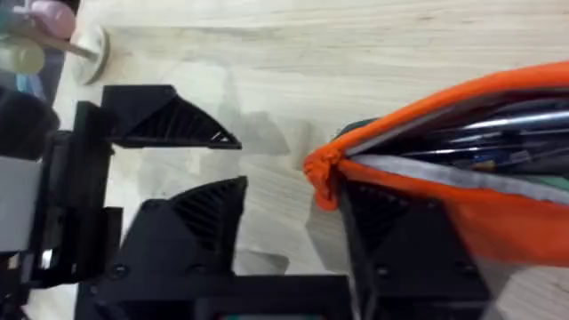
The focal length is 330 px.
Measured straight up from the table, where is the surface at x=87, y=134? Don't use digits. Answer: sixteen centimetres
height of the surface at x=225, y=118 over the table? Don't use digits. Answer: zero centimetres
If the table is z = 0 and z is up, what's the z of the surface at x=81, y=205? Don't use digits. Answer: fifteen centimetres
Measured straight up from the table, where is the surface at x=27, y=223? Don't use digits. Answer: eighteen centimetres
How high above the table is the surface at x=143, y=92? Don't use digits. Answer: thirteen centimetres
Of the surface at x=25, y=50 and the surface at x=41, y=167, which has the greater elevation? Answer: the surface at x=41, y=167
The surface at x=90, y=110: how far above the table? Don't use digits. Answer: sixteen centimetres
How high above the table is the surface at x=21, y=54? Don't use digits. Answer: ten centimetres
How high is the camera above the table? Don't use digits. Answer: twenty-seven centimetres
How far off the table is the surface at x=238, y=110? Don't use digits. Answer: zero centimetres
